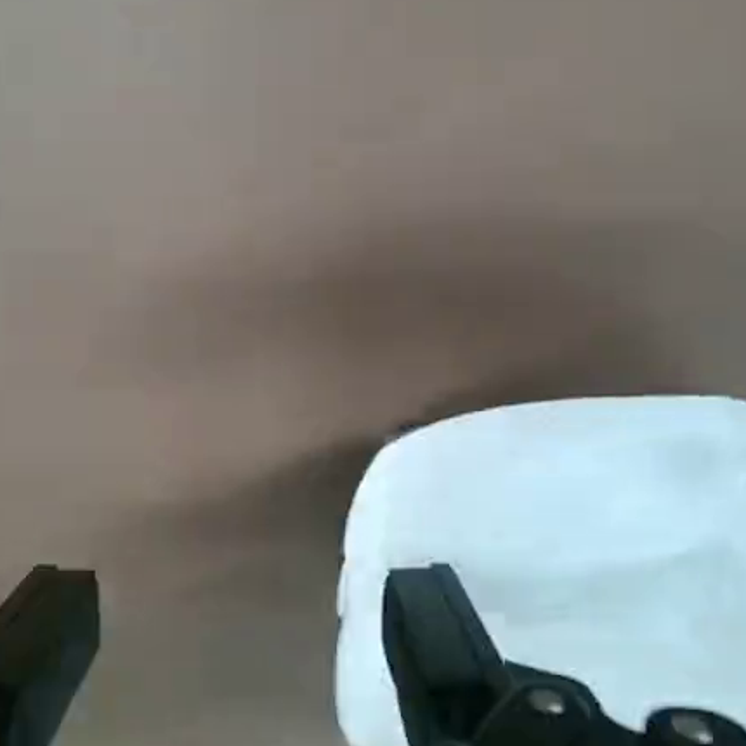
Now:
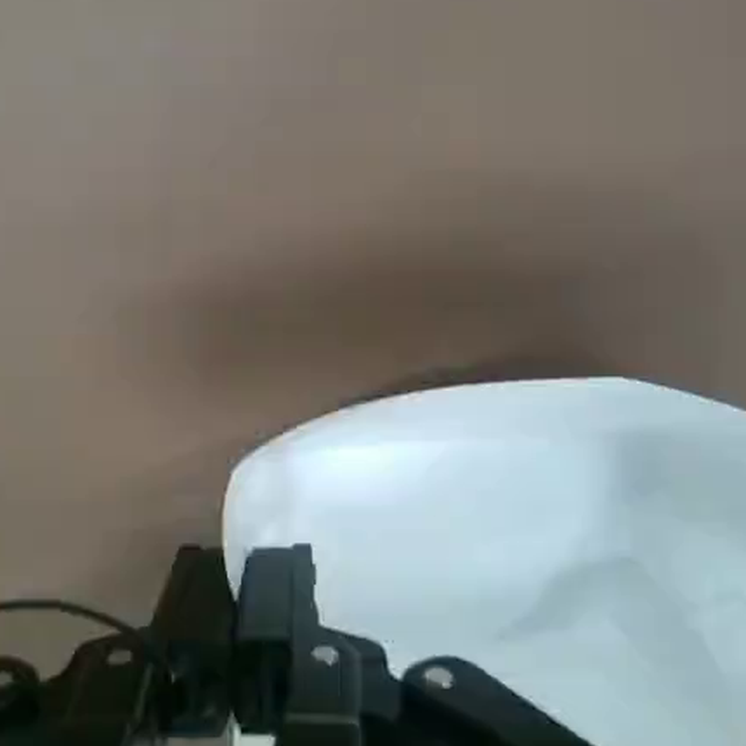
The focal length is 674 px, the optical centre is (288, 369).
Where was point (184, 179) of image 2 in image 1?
[275, 220]
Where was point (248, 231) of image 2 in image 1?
[333, 265]
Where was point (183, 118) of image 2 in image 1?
[273, 166]
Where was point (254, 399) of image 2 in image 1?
[337, 417]
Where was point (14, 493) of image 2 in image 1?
[113, 511]
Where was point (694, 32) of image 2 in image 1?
[738, 74]
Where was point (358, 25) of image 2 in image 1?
[434, 77]
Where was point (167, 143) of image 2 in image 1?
[259, 188]
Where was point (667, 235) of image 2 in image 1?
[713, 256]
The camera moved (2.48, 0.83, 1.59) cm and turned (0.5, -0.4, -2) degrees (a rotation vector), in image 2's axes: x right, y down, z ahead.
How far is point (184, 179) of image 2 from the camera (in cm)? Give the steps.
Match in image 1: (275, 220)
Lens distortion: small
With the camera's turn undone = (275, 220) rotated by (-0.5, 0.4, 2) degrees = (285, 226)
Disparity in x = 285 - 184 = 101 px
Pixels from centre = 285 - 288 = -3 px
Depth = (focal length * move right - pixels from centre * move ahead) / disparity = (674 * 2.48 - (-3) * 1.59) / 101 = (1671.52 - (-4.77)) / 101 = 1676.29 / 101 = 16.6 cm
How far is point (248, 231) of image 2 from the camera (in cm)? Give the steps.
Match in image 1: (333, 265)
Lens distortion: small
With the camera's turn undone = (333, 265) rotated by (-0.5, 0.4, 2) degrees = (341, 273)
Disparity in x = 341 - 248 = 93 px
Pixels from centre = 341 - 288 = 53 px
Depth = (focal length * move right - pixels from centre * move ahead) / disparity = (674 * 2.48 - 53 * 1.59) / 93 = (1671.52 - 84.27) / 93 = 1587.25 / 93 = 17.1 cm
